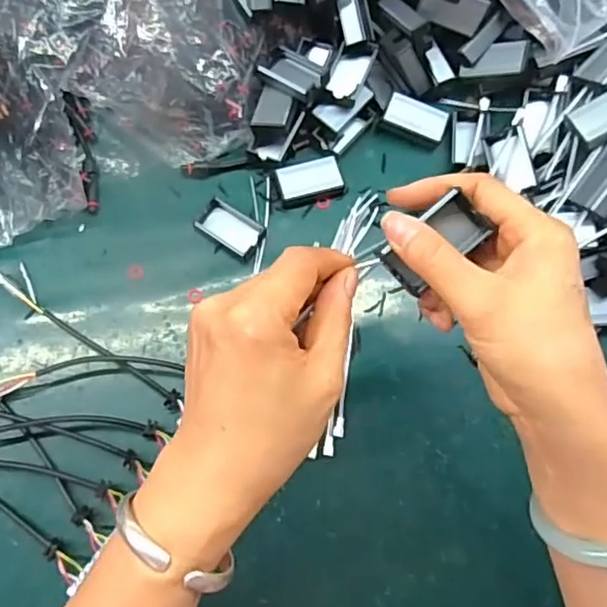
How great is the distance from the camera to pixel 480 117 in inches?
19.72

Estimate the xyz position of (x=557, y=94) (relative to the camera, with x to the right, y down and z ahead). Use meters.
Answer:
(0.197, -0.167, 0.481)

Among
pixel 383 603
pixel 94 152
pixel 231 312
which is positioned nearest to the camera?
pixel 231 312

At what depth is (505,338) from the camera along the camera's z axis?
27.6cm

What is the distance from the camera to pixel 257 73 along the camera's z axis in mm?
461

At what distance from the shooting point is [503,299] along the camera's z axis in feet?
0.909

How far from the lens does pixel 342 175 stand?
1.594 ft

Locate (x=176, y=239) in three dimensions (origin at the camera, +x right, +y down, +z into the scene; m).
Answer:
(-0.105, -0.053, 0.475)

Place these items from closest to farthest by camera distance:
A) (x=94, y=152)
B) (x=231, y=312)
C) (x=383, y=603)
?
(x=231, y=312)
(x=383, y=603)
(x=94, y=152)

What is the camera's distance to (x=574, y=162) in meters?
0.465

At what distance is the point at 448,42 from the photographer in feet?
1.611

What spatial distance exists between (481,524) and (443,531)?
0.084ft

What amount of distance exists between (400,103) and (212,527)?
0.367 meters

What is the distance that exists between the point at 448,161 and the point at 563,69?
0.363 ft

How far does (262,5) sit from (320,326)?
276mm

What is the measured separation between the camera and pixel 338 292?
291 millimetres

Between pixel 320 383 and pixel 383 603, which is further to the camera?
pixel 383 603

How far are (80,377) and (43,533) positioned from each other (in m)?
0.106

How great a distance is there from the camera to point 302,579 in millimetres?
414

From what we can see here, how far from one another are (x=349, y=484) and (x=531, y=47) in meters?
0.362

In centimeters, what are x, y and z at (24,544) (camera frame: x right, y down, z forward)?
(-18.9, 16.1, 39.9)

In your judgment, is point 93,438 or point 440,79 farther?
point 440,79

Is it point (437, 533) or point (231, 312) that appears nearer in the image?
point (231, 312)
